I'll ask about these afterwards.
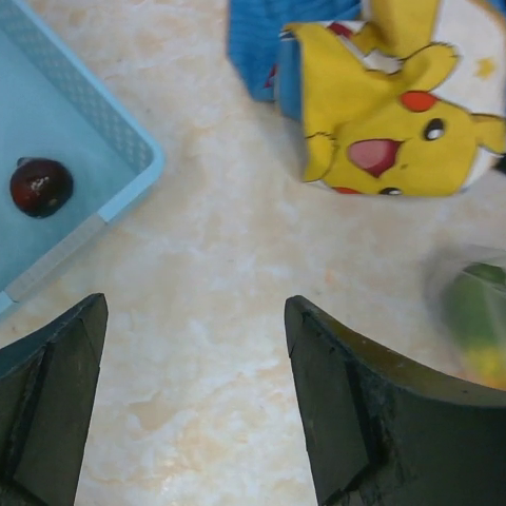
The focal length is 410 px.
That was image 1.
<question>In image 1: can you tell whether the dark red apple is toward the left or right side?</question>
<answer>left</answer>
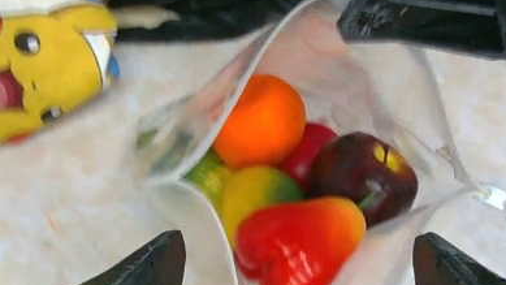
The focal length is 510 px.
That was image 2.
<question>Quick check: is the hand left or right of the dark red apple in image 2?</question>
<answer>left</answer>
